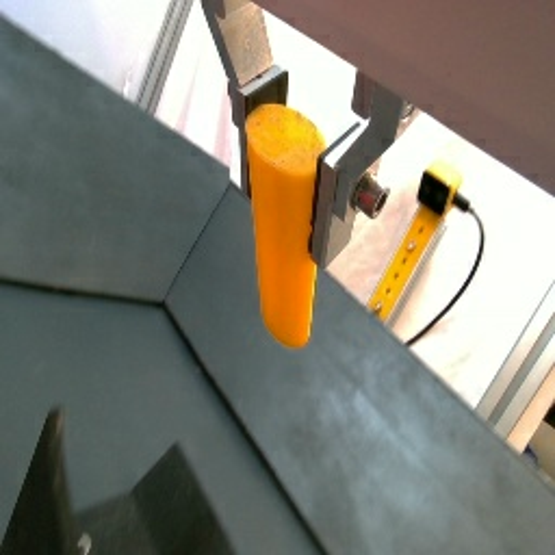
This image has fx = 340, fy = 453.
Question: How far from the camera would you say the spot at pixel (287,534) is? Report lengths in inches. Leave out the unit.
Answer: 12.2

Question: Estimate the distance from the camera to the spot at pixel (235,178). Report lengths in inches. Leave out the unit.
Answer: 28.0

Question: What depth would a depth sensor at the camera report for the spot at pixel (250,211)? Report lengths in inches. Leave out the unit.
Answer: 22.2

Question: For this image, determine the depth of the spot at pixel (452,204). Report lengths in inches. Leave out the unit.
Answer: 17.7

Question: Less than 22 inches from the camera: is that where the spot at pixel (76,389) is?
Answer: Yes.

